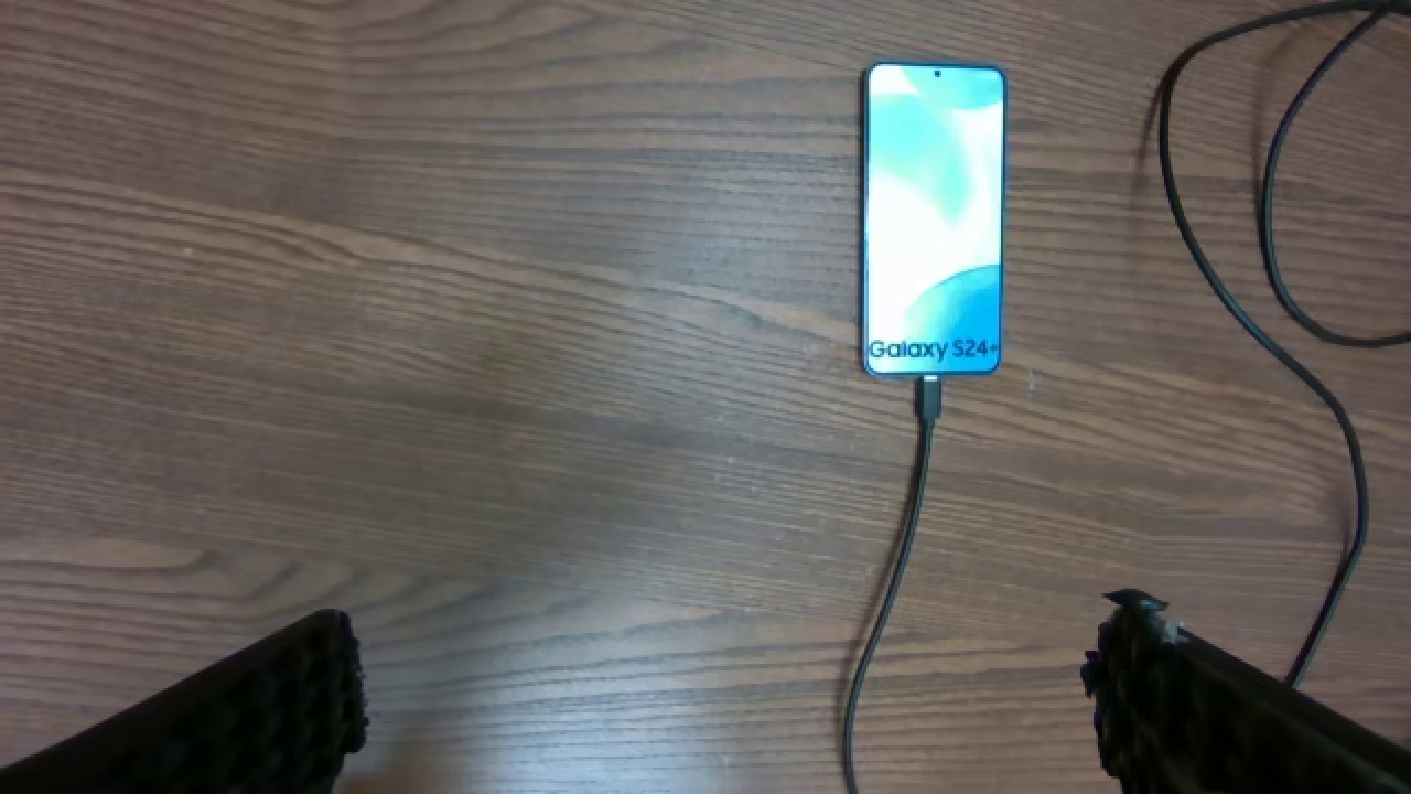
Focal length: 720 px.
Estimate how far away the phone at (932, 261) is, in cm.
36.3
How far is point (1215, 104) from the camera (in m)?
0.392
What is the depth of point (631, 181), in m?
0.352
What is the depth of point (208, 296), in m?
0.330
